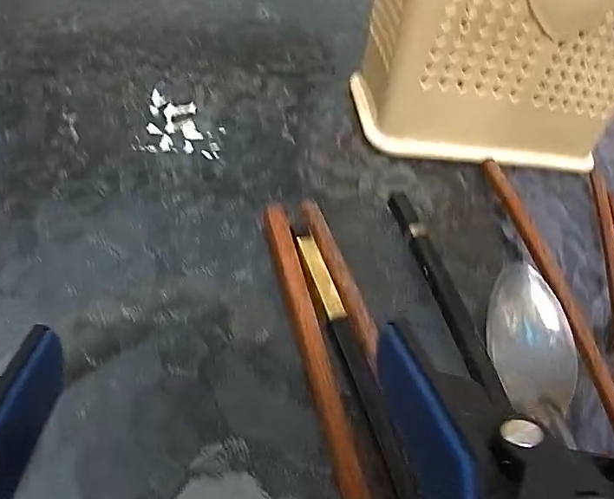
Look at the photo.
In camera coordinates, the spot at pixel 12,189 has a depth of 18.7 cm.
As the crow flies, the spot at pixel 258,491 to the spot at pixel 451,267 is 11.1 cm.
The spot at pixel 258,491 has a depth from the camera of 13.8 cm.
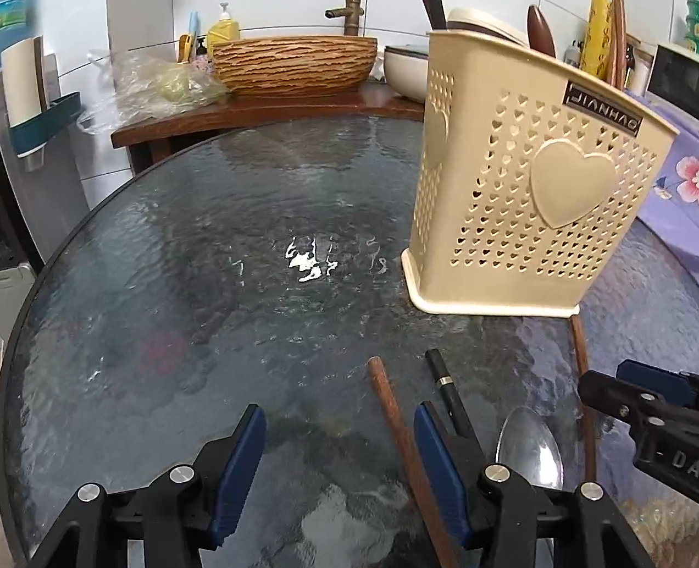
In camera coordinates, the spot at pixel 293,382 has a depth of 16.3 cm.
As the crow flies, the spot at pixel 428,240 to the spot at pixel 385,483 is 12.3 cm.
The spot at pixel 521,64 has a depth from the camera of 10.1 cm.
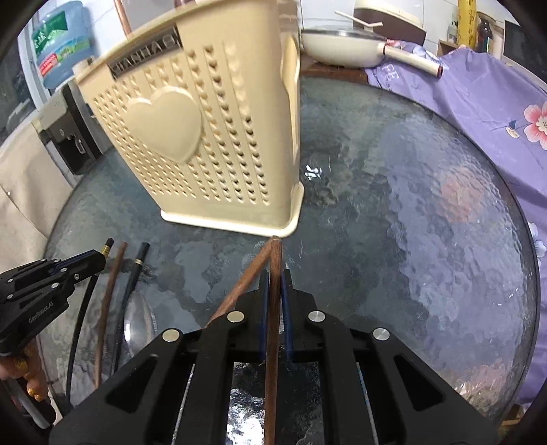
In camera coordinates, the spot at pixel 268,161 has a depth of 10.7 cm.
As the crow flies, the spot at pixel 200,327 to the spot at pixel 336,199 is 15.2 cm.
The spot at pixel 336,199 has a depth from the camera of 18.1 cm.
